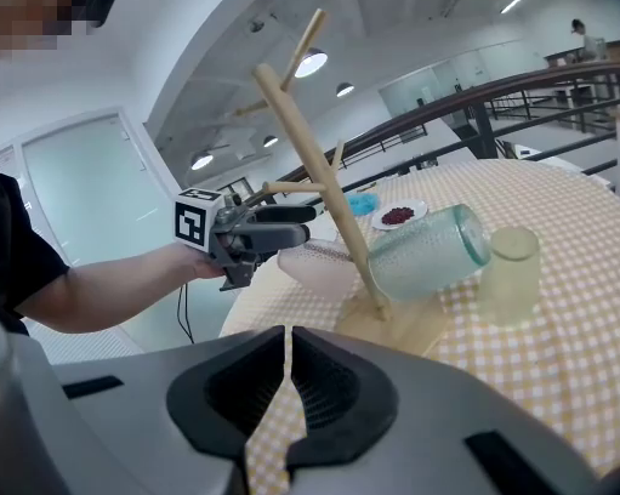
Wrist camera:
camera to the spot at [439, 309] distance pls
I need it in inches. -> 9 inches
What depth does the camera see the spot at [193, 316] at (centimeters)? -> 131 centimeters
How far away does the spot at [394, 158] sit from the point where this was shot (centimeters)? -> 580 centimeters
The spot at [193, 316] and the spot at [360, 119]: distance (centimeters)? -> 686 centimeters
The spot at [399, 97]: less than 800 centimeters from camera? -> yes
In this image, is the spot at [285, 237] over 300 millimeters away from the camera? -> no
